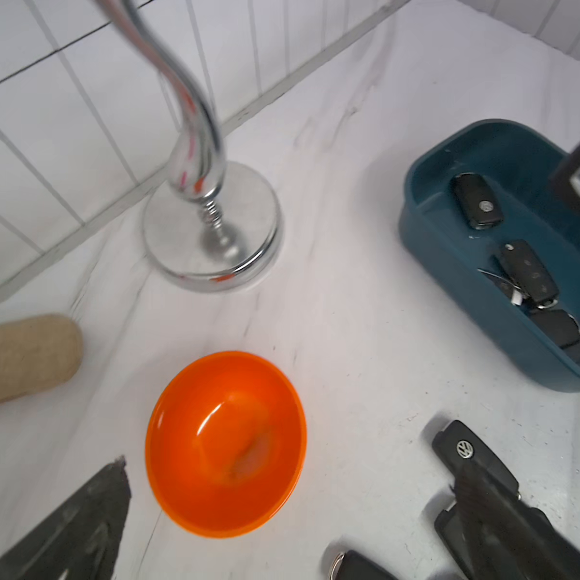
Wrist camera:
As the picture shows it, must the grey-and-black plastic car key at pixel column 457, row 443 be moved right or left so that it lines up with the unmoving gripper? Left.
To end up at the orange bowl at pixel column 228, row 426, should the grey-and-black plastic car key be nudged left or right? Left.
